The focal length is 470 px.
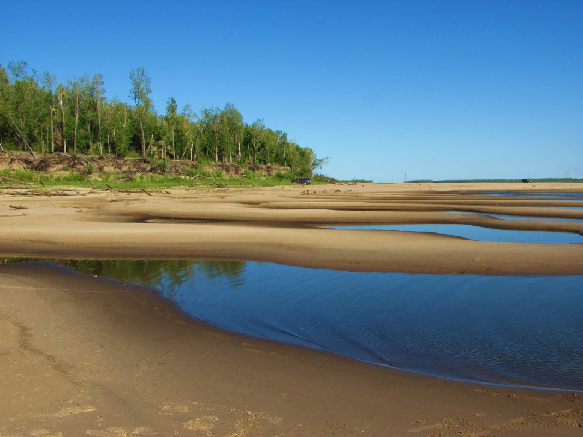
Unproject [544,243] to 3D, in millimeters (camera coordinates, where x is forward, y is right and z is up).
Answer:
(14648, 7848, -779)

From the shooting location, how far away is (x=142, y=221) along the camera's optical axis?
20.2 meters

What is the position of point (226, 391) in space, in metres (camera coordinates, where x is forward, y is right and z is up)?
(4.63, -0.63, -1.70)

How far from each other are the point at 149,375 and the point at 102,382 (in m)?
0.47

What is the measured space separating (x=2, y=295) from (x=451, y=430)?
7449 mm

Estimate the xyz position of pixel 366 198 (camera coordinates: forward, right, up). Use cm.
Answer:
(4172, 658, 174)

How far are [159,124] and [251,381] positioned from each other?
76.8 metres

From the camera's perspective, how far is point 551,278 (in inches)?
410

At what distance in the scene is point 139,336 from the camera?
6.36 metres

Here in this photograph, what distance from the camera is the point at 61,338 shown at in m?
6.02

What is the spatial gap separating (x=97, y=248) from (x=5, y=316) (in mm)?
6779

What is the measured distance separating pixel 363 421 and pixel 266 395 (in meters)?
1.01

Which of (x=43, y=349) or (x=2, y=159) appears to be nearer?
(x=43, y=349)

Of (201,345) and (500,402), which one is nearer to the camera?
(500,402)

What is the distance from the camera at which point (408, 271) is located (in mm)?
11148

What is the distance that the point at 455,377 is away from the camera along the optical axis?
525 cm

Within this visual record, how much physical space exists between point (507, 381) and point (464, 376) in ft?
1.45

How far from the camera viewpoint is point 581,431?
12.8ft

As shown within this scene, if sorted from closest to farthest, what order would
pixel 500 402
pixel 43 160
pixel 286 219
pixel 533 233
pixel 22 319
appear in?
pixel 500 402 < pixel 22 319 < pixel 533 233 < pixel 286 219 < pixel 43 160

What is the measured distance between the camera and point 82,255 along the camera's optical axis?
12703 millimetres

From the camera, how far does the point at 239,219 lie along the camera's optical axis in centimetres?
2198

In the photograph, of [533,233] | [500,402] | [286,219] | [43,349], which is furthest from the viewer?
[286,219]

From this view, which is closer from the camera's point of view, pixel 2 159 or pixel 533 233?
pixel 533 233
